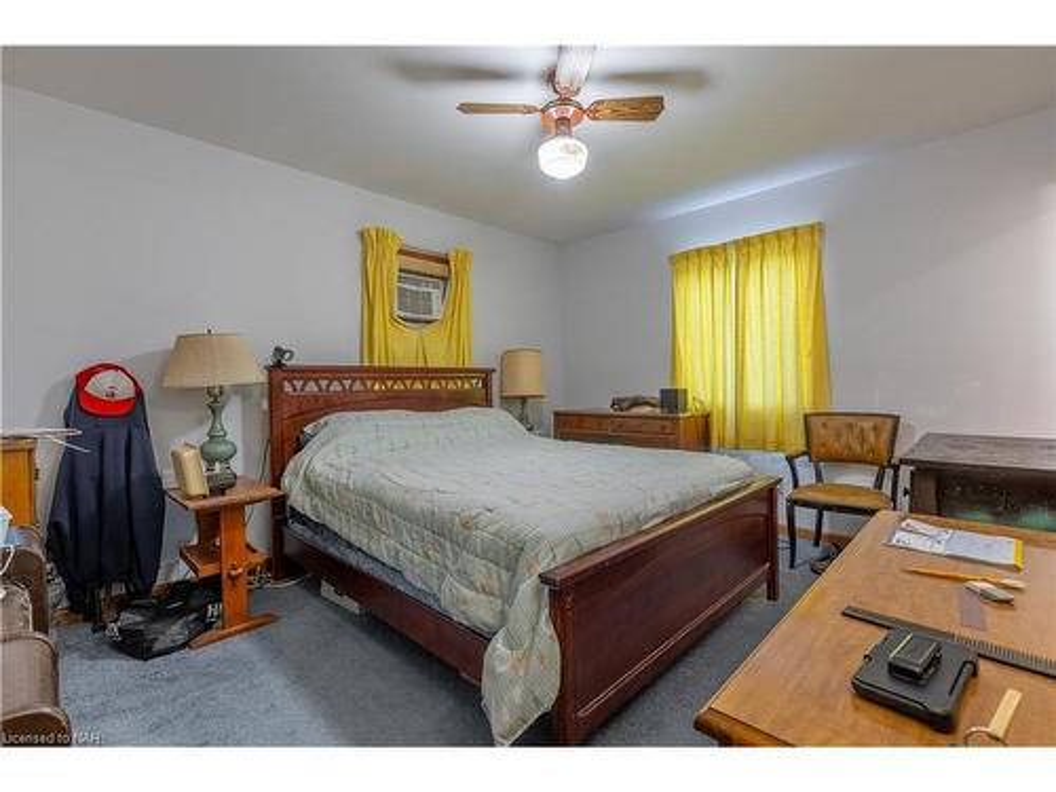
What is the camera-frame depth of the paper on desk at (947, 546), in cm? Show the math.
Edge pixels: (892, 531), (1022, 555)
Physical span across the line of sight: about 33.9 cm
Apparent span = sqrt((1022 - 892)^2 + (555 - 531)^2) = 132 px
Focal length: about 490 px
Distance = focal length * physical span / apparent span = 490 * 33.9 / 132 = 125.8 cm
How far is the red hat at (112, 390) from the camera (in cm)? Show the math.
Edge pixels: (74, 390), (141, 390)
Physical span across the line of sight: about 32.9 cm
Apparent span = 141 - 74 = 67 px
Distance = focal length * physical span / apparent span = 490 * 32.9 / 67 = 240.6 cm
